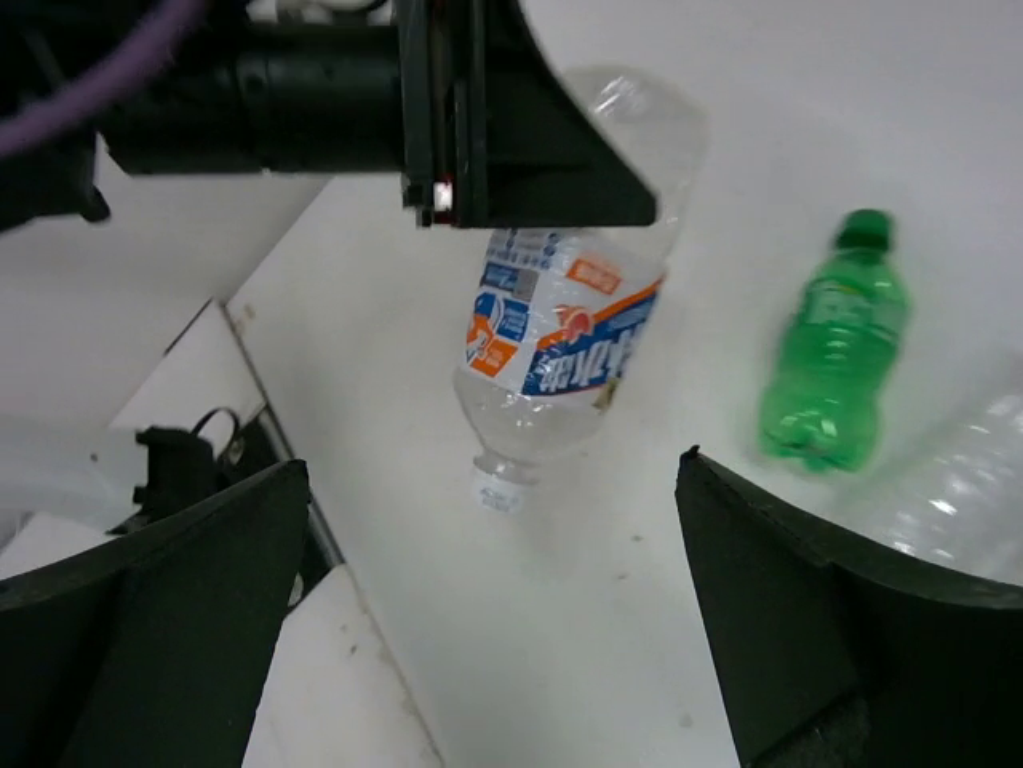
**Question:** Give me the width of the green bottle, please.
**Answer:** Looks like 5.6 cm.

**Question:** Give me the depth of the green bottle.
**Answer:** The depth is 33.1 cm.

